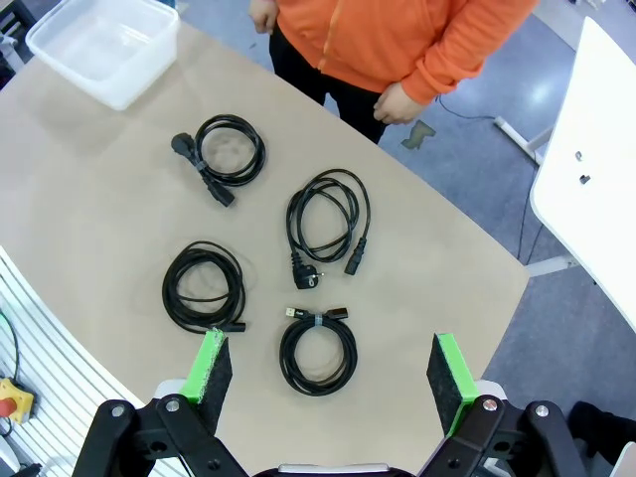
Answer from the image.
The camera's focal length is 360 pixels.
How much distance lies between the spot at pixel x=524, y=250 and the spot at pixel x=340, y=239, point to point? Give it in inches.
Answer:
58.4
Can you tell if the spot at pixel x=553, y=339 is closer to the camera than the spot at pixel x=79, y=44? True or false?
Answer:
false
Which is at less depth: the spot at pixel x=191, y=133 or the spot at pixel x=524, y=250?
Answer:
spot at pixel x=191, y=133
